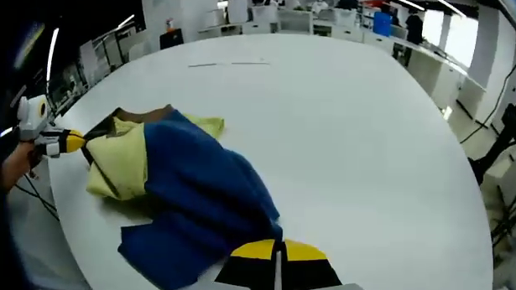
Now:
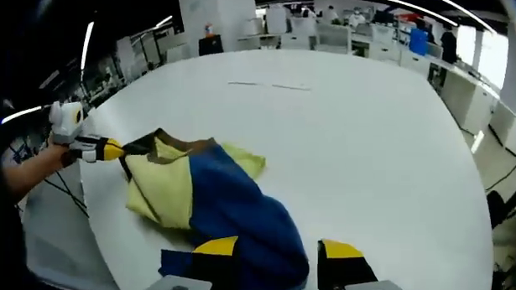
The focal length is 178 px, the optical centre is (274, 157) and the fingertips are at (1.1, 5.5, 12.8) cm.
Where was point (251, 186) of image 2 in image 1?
[210, 141]
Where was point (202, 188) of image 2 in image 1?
[157, 149]
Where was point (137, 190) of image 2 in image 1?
[96, 170]
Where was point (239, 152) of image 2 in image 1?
[199, 120]
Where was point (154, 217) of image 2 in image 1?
[113, 193]
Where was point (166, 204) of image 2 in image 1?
[121, 172]
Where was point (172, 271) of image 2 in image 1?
[132, 248]
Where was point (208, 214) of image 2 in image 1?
[164, 175]
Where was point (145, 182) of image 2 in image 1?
[102, 156]
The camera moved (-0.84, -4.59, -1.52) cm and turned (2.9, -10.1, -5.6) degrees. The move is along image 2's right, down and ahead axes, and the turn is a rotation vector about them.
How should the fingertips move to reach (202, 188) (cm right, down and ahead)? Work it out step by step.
Same point in image 1: (157, 149)
Lens distortion: too large to triangulate
Depth: about 16.7 cm
Right of the camera: about -7.2 cm
Down from the camera: about 3.1 cm
Offset = (right, down, depth) - fingertips = (-7.2, 3.1, 16.7) - (1.1, 5.5, 12.8) = (-8.3, -2.4, 3.9) cm
If I closed now, would that point be between the fingertips? no
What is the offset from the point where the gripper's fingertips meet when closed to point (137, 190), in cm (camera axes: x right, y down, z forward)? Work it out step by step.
Same point in image 1: (96, 170)
Lens distortion: too large to triangulate
Depth: about 19.1 cm
Right of the camera: about -19.2 cm
Down from the camera: about 4.6 cm
Offset = (right, down, depth) - fingertips = (-19.2, 4.6, 19.1) - (1.1, 5.5, 12.8) = (-20.3, -0.9, 6.3) cm
If I closed now, would that point be between the fingertips? no
